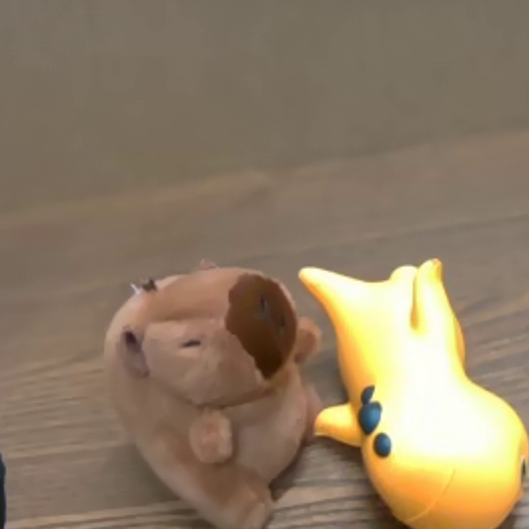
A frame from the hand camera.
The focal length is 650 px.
width (the brown plush animal) (mm):
100
line length the yellow toy at (433, 427) to the brown plush animal at (211, 343) (mm):
88
the yellow toy depth estimate (mm):
238
the brown plush animal camera distance (mm):
245
